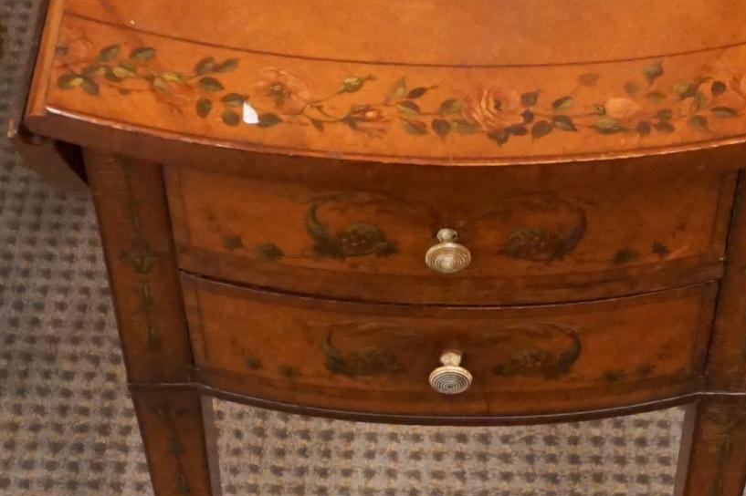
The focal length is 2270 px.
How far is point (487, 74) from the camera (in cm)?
122.5
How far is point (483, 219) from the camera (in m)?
1.242
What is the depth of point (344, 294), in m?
1.285
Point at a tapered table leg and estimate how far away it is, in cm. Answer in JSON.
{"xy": [171, 429], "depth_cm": 138.4}
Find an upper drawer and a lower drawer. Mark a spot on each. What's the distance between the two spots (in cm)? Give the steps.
Upper drawer: at (483, 214), depth ≈ 123.9 cm
Lower drawer: at (431, 342), depth ≈ 131.8 cm
Difference in the image plane ≈ 8.3 cm
Depth difference = 131.8 - 123.9 = 7.9 cm
Total distance = √(difference in the image plane² + depth difference²) = √(8.3² + 7.9²) = 11.5 cm
